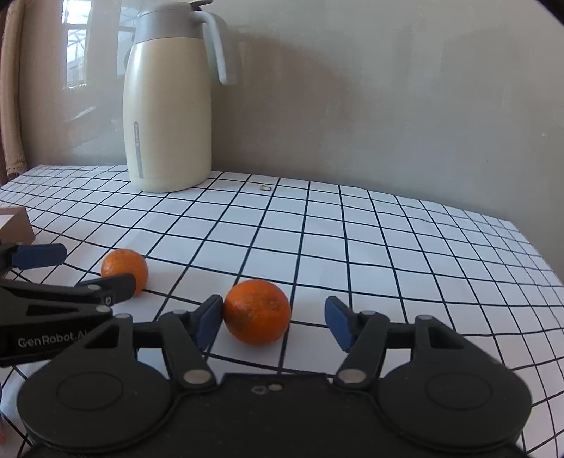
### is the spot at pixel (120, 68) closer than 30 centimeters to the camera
no

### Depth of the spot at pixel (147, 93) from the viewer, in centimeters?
Maybe 26.6 centimeters.

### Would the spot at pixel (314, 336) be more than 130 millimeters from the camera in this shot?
yes

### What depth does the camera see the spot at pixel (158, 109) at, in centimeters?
27.9 centimeters.

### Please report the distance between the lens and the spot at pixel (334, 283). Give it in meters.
That's 0.222 meters.

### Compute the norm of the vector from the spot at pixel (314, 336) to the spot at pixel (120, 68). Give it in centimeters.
The distance is about 55.3 centimeters.

